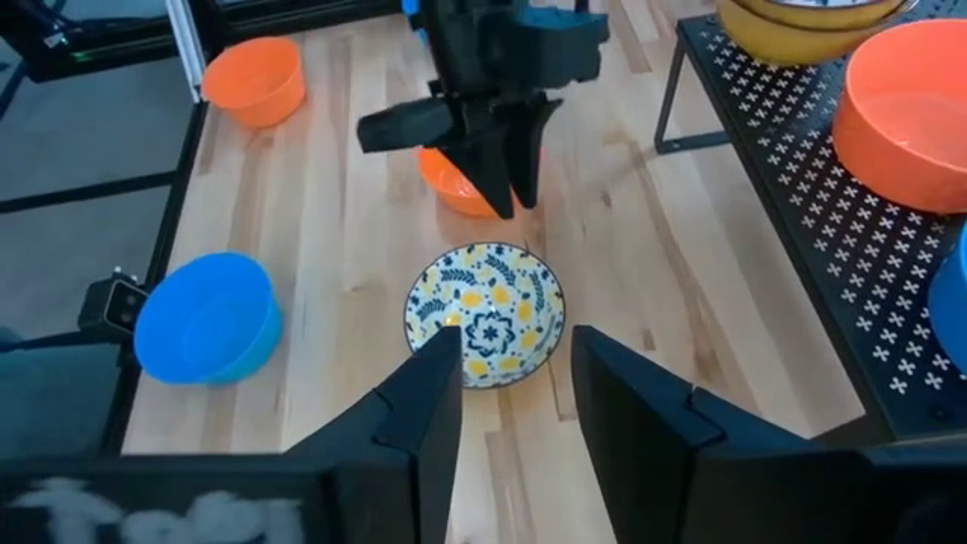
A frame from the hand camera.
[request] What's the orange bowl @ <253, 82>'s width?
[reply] Roughly 0.118 m.
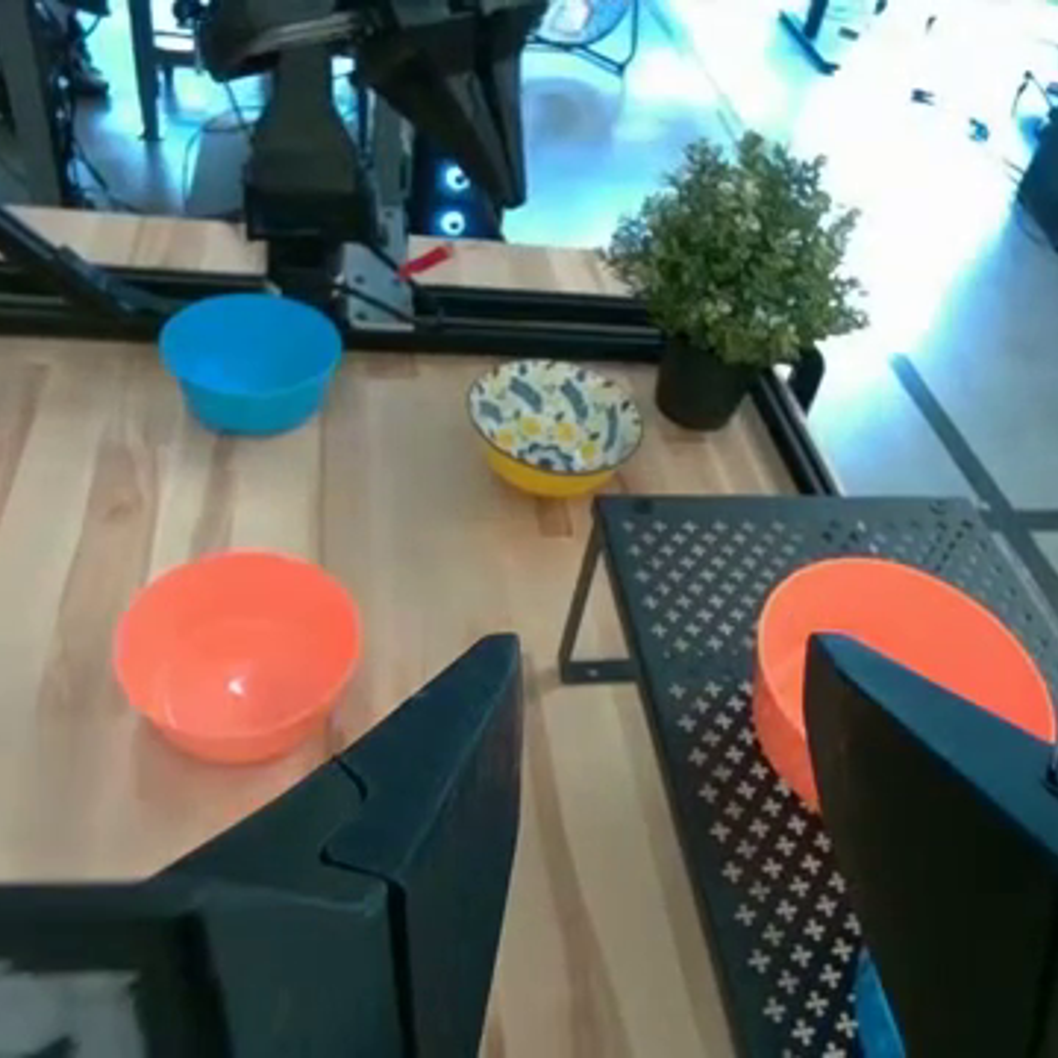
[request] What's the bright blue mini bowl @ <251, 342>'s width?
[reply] Roughly 0.113 m.
